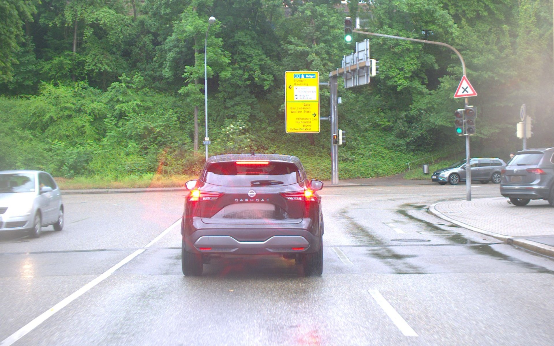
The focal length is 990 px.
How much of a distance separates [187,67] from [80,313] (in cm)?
6063

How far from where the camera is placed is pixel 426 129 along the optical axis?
6487 cm

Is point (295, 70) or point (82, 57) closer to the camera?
point (295, 70)

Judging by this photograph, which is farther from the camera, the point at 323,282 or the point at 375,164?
the point at 375,164

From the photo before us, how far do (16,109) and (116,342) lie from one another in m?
57.2

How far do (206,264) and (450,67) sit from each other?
5937 cm

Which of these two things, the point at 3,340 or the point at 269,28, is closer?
the point at 3,340

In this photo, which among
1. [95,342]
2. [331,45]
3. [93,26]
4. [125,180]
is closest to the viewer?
[95,342]

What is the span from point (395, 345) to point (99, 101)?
180ft

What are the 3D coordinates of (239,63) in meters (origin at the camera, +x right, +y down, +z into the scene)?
(-2.34, -6.90, 64.87)

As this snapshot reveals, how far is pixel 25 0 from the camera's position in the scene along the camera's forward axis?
27040 millimetres

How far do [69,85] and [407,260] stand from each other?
54.7 m

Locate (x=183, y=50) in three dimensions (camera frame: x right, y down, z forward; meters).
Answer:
(-5.79, -7.46, 62.09)

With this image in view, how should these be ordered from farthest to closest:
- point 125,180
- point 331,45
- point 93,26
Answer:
point 93,26
point 331,45
point 125,180

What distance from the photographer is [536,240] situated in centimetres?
1788

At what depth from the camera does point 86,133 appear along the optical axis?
60.9 meters

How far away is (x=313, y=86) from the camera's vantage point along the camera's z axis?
5669 centimetres

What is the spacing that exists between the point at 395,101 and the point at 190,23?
52.6 feet

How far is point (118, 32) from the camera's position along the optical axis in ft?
240

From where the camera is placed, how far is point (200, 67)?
2337 inches

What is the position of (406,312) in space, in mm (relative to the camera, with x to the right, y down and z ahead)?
(1299, 1411, 9783)

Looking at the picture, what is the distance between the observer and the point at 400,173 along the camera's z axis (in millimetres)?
62970

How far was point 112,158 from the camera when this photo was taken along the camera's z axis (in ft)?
195
